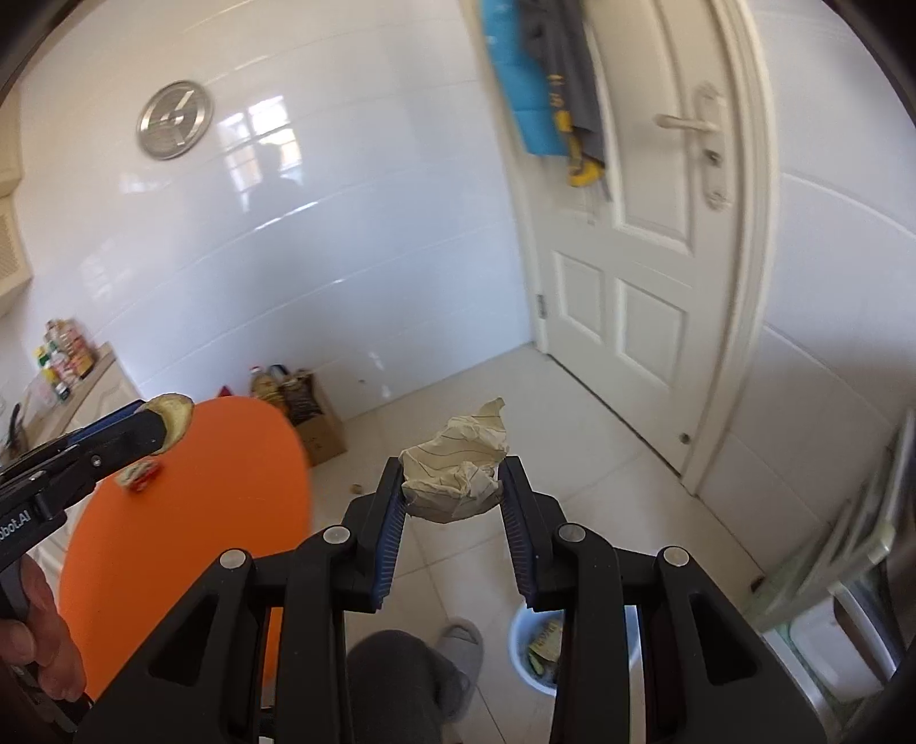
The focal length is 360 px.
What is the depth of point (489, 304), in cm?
135.0
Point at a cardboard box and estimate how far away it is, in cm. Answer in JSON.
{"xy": [321, 430], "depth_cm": 115.3}
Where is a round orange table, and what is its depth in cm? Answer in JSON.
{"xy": [229, 487], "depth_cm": 31.2}
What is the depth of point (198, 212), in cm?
80.0
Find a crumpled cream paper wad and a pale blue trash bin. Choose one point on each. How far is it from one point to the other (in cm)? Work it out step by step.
Crumpled cream paper wad: pixel (458, 467), depth ≈ 11.5 cm
Pale blue trash bin: pixel (544, 647), depth ≈ 56.4 cm
Gap across the image ≈ 56.9 cm
Depth gap = 56.4 - 11.5 = 44.9 cm
Distance = sqrt(gap across the image^2 + depth gap^2) = sqrt(56.9^2 + 44.9^2) = 72.5 cm
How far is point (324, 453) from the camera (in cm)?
121.0
